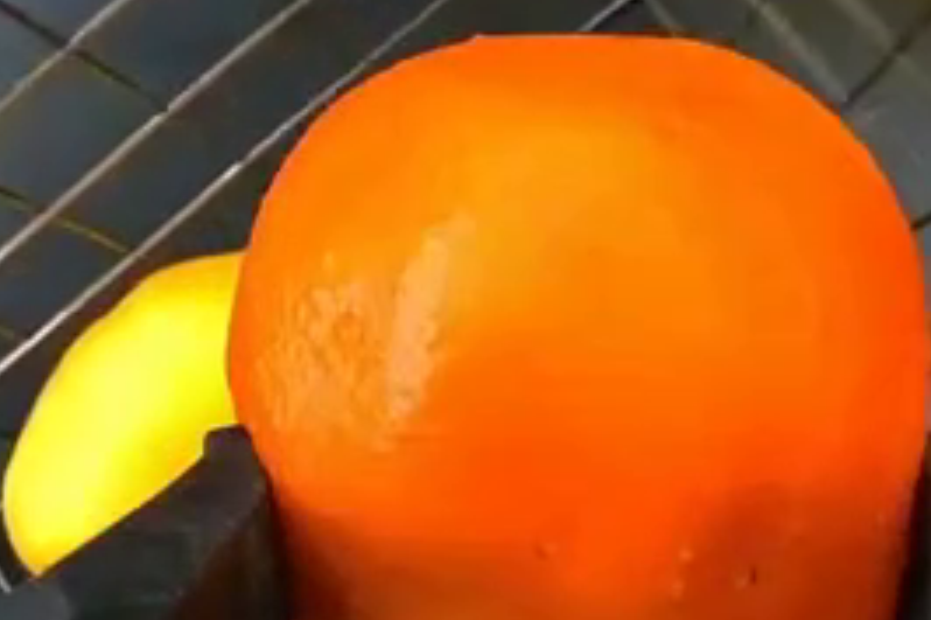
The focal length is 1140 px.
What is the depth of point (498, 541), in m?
0.08
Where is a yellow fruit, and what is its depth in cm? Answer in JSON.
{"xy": [131, 408], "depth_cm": 20.4}
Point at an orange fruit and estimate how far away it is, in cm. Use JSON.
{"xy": [582, 345], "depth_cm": 8.4}
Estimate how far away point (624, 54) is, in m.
0.10
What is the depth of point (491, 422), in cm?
8.4
